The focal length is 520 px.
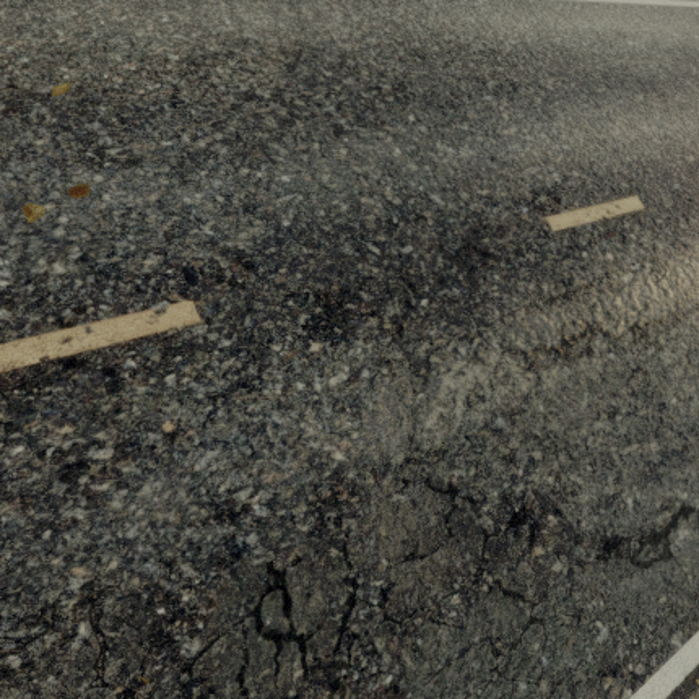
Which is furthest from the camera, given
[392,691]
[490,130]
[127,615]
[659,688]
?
[490,130]

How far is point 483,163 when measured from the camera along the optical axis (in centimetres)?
512

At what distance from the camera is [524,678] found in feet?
10.9

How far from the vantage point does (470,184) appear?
16.2 feet

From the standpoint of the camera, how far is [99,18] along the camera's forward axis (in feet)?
14.9

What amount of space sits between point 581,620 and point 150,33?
5838 millimetres

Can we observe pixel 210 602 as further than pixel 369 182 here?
No

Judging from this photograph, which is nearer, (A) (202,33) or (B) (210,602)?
(B) (210,602)

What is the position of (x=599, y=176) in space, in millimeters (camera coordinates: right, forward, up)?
(2818, 5600, 1949)

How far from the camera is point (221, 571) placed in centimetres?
305

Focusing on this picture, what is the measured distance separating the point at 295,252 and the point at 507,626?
3.03 m

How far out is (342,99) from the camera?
16.2 ft

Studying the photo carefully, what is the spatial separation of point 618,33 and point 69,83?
7.40 m

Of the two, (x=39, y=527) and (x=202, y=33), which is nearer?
(x=39, y=527)

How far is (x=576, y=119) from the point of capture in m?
5.95

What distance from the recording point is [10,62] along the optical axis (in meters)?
4.09

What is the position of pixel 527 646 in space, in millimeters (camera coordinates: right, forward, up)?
(1185, 3392, -1953)

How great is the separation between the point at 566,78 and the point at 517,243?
3075 millimetres

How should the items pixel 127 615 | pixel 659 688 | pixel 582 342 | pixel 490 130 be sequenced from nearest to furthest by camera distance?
pixel 127 615 → pixel 659 688 → pixel 582 342 → pixel 490 130

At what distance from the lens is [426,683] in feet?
10.3

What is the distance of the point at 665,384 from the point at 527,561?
2.30m

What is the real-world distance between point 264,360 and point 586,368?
2777 mm

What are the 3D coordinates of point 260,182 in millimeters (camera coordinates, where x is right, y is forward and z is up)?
(-696, 4230, 1347)
